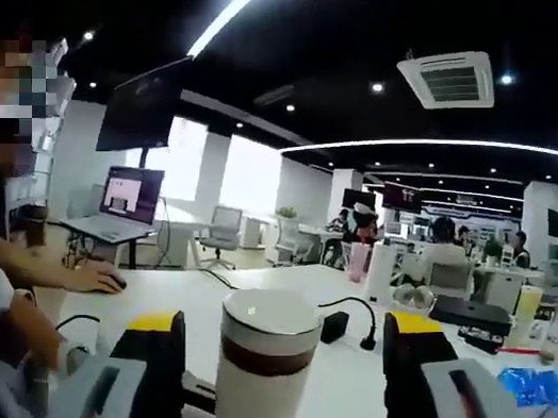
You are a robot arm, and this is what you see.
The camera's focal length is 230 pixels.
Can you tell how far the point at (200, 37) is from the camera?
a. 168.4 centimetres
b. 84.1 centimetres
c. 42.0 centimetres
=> a.
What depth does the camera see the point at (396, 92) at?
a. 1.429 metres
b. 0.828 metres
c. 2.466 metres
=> c.
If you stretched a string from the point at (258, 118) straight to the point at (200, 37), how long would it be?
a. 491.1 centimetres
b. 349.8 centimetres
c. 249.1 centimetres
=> c.
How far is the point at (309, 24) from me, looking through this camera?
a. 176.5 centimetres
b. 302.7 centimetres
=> a.
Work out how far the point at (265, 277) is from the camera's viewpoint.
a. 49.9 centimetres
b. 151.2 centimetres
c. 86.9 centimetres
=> c.
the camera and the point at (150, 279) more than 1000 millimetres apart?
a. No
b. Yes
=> a.
